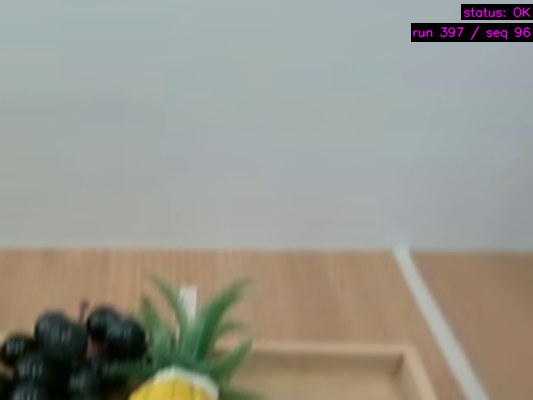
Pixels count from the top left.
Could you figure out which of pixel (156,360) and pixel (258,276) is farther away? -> The more distant is pixel (258,276).
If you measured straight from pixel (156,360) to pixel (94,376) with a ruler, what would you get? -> 0.032 metres
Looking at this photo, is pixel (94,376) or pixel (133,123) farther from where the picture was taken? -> Pixel (133,123), by depth.
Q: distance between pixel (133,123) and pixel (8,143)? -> Roughly 0.094 metres in a straight line.
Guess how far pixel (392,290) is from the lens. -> About 0.464 metres from the camera.
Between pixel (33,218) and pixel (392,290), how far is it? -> They're about 0.277 metres apart.
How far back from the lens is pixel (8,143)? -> Roughly 0.455 metres from the viewpoint.
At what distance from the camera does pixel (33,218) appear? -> 0.483 metres.
